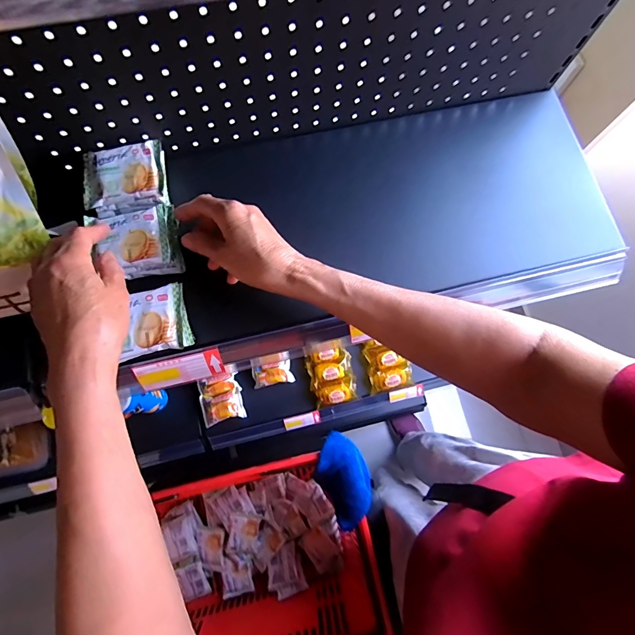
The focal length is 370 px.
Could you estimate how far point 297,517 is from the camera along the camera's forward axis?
829 millimetres

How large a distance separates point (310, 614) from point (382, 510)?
0.229 meters

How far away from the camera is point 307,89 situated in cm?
41.4

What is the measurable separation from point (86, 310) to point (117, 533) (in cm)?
16.5

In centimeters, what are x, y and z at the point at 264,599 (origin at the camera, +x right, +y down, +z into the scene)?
(-10.9, 58.4, 77.2)

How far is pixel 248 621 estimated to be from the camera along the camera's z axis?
71.4 centimetres

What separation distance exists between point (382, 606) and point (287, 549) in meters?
0.273

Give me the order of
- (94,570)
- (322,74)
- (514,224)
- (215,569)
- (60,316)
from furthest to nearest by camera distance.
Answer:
(215,569) → (514,224) → (322,74) → (60,316) → (94,570)

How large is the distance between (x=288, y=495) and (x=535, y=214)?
74.2 centimetres

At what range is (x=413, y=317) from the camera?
0.332 m

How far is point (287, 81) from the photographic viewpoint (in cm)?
39.8

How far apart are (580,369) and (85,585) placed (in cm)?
36.7

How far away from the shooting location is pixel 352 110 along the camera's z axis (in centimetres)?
45.6

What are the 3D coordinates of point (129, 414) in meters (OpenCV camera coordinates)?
(-0.408, 0.212, 0.813)

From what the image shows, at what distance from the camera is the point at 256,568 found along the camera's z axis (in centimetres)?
80.4

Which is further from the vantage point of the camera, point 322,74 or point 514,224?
point 514,224

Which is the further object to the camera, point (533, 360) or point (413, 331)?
point (413, 331)

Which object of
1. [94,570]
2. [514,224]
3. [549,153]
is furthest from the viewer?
[514,224]

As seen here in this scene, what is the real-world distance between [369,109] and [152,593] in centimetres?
52.1

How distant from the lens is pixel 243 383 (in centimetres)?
95.2

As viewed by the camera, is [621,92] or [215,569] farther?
[215,569]

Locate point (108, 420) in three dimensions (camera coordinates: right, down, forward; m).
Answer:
(-0.156, 0.077, 0.280)

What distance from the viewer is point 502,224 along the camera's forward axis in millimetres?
563
